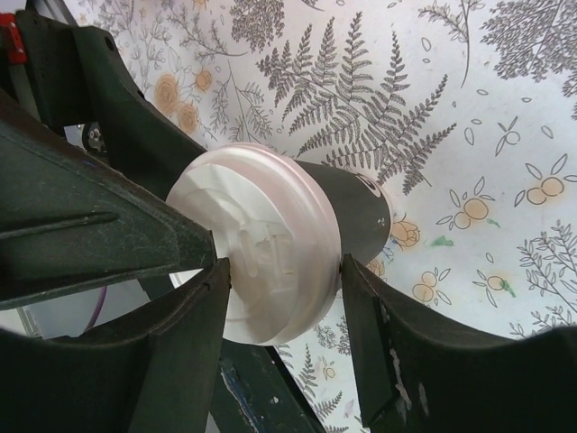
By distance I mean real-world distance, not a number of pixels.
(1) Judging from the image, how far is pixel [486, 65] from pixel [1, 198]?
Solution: 0.226 meters.
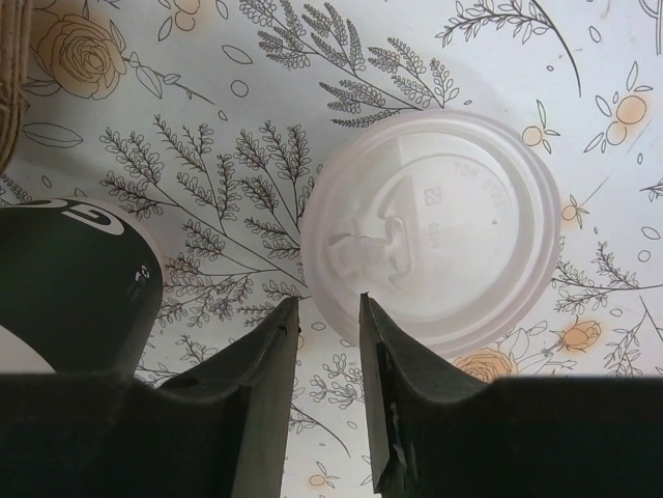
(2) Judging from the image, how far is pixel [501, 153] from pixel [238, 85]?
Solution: 0.106 meters.
